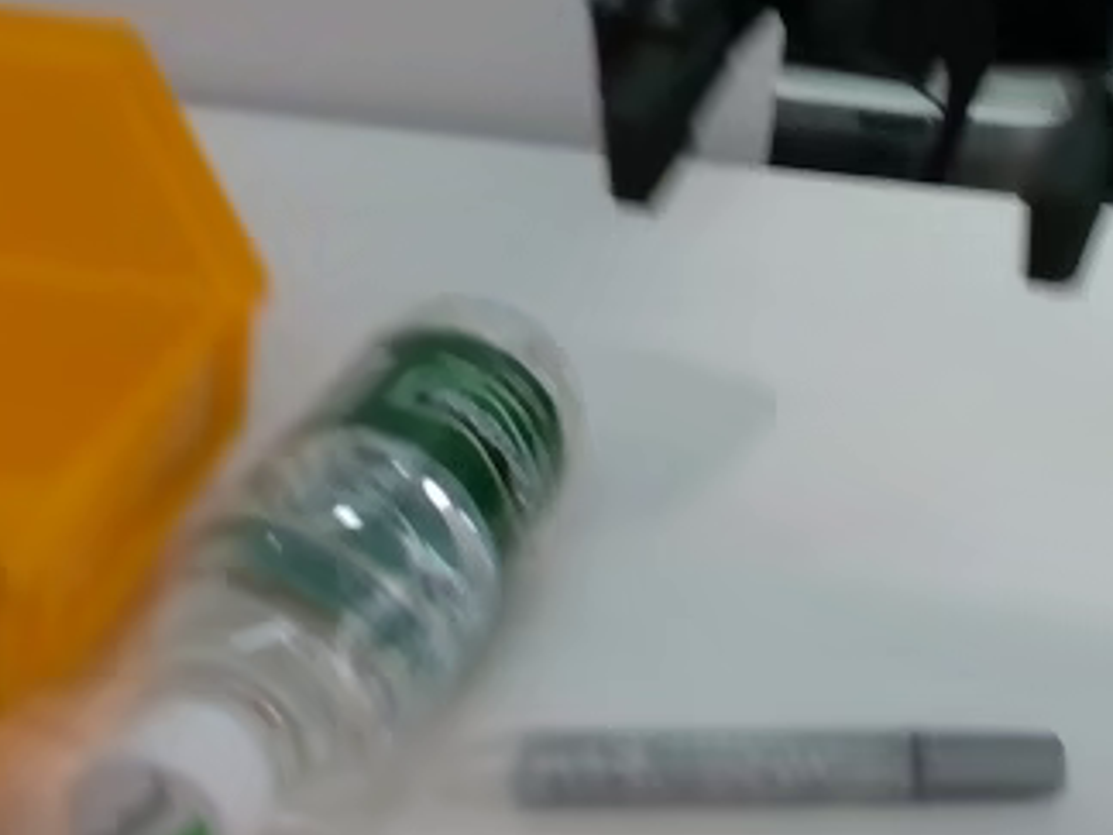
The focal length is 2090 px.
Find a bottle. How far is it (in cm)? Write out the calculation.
Location: (331, 609)
Edge pixels: (222, 519), (438, 699)
Span in the image = sqrt((438 - 222)^2 + (699 - 519)^2) = 281 px
Actual span: about 5.6 cm
Depth = focal length * actual span / span in the image = 2090 * 5.6 / 281 = 41.7 cm
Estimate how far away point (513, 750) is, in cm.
43.6
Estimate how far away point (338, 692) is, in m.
0.39
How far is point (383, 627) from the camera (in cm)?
40.1
